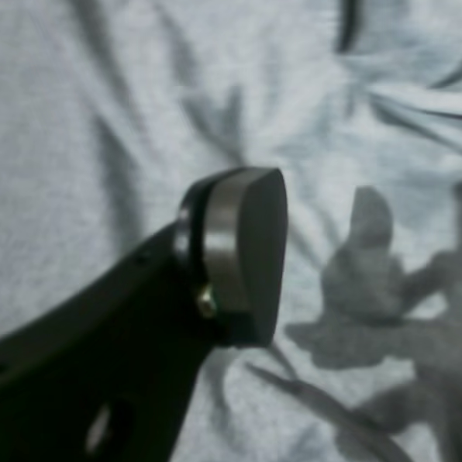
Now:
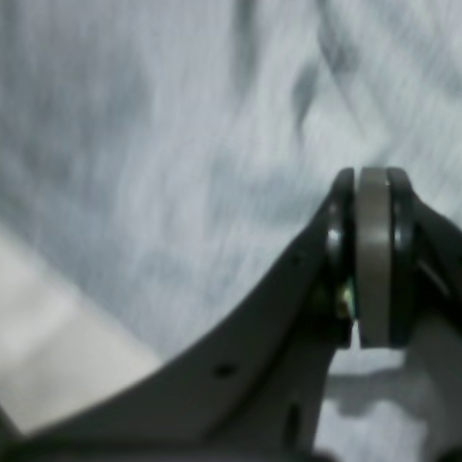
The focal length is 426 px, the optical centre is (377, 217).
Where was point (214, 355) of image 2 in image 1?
on the gripper
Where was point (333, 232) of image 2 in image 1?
on the gripper
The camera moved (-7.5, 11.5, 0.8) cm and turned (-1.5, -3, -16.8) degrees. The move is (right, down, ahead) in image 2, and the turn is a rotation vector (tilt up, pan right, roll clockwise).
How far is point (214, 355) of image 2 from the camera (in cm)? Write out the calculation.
Match in image 1: it moves with the camera, so can't triangulate
Depth by eye ≈ 6.1 cm
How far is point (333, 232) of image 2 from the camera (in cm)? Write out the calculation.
Match in image 1: it moves with the camera, so can't triangulate
Depth by eye ≈ 9.1 cm
